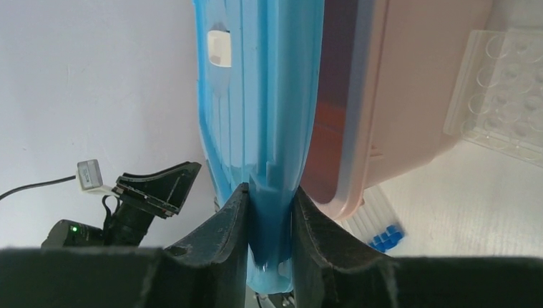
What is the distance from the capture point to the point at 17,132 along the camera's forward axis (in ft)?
2.336

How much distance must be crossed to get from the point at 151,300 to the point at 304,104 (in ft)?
0.261

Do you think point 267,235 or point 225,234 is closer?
point 225,234

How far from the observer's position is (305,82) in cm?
10.1

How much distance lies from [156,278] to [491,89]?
27.3 centimetres

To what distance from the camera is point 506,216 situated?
0.236 meters

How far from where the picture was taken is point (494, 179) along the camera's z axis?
240 millimetres

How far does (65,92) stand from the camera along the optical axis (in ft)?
2.429

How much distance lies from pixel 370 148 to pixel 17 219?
0.899 metres

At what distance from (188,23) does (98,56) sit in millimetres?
244

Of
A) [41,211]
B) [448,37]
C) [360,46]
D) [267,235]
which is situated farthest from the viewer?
[41,211]

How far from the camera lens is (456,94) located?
23.2 cm

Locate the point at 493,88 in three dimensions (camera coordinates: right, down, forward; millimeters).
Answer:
(168, -50, 229)

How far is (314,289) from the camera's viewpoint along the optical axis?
2.87 inches

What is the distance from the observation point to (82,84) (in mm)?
754

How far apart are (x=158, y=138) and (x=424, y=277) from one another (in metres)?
0.899

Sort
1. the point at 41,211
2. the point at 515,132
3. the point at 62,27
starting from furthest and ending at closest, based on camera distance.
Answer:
the point at 41,211 → the point at 62,27 → the point at 515,132

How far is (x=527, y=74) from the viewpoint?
0.690 feet

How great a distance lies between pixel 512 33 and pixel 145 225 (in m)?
0.505

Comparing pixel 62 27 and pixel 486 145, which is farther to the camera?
pixel 62 27

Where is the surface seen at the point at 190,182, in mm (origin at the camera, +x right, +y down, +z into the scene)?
(-130, 45, 492)

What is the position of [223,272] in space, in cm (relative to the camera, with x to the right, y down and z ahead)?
(-1.1, 2.6, 6.8)
